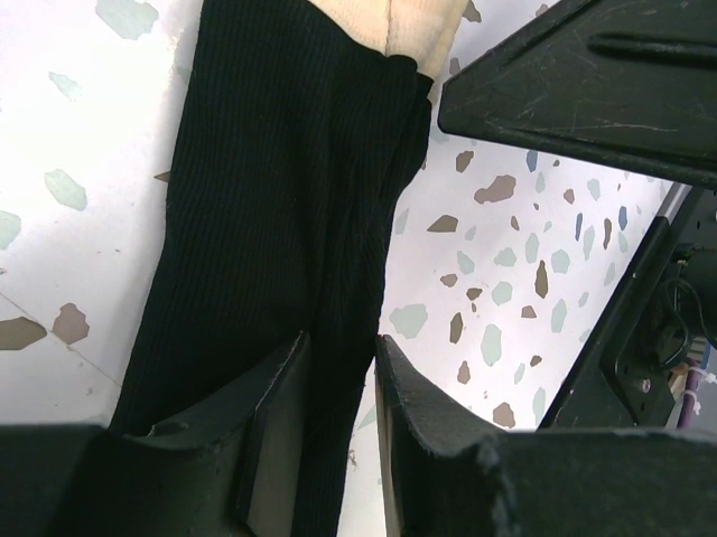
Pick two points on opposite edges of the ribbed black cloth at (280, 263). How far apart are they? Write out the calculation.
Physical size ≈ 7.5 cm
Edges: (166, 238), (383, 286)
Size in pixels = √((383 − 166)² + (286 − 238)²) = 222 px
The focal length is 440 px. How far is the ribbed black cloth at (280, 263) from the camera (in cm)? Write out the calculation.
Distance from the camera = focal length × physical size ÷ size in pixels = 440 × 7.5 ÷ 222 = 14.9 cm
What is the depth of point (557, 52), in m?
0.094
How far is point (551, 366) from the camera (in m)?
0.247
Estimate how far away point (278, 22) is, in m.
0.129
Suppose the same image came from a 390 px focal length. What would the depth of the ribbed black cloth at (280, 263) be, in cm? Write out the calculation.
Distance from the camera = focal length × physical size ÷ size in pixels = 390 × 7.5 ÷ 222 = 13.2 cm
